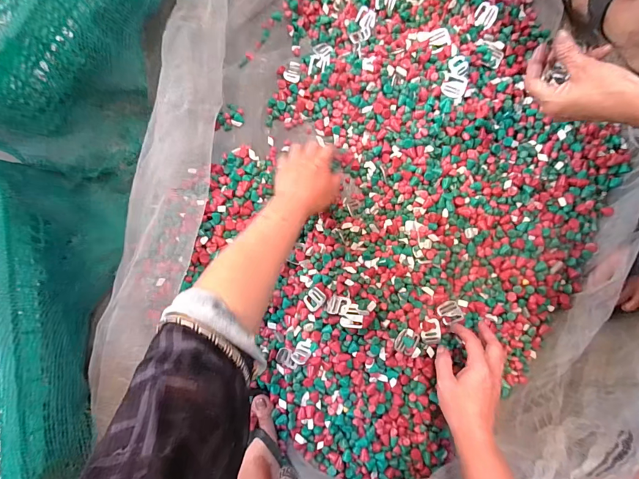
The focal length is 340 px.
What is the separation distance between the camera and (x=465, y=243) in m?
0.493

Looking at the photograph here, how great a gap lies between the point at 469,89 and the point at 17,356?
0.685 meters

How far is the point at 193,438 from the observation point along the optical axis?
0.187 meters

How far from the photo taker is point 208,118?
494mm

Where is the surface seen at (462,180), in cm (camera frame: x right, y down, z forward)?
(21.8, -8.9, 51.2)

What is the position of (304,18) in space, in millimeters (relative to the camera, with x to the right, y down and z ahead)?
(-24, -371, 591)

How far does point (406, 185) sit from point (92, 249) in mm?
486

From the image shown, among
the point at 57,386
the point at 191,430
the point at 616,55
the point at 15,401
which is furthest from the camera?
the point at 616,55

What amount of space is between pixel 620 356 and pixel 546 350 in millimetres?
102

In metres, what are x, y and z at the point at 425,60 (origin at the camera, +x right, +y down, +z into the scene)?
(0.166, -0.278, 0.534)

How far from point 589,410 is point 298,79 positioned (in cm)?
64.2

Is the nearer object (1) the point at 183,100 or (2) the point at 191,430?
(2) the point at 191,430

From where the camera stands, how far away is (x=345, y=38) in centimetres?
57.2

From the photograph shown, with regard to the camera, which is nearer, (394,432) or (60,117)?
(394,432)

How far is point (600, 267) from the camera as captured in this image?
0.482 meters

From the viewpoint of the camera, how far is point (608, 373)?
1.541ft

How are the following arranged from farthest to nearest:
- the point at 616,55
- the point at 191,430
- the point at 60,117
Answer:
the point at 60,117, the point at 616,55, the point at 191,430

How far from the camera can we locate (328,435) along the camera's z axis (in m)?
0.480

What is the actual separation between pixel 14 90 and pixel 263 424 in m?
0.579

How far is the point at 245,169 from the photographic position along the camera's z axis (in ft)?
1.806

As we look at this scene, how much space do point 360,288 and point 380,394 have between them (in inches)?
6.16

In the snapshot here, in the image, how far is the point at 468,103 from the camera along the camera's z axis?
1.712 feet
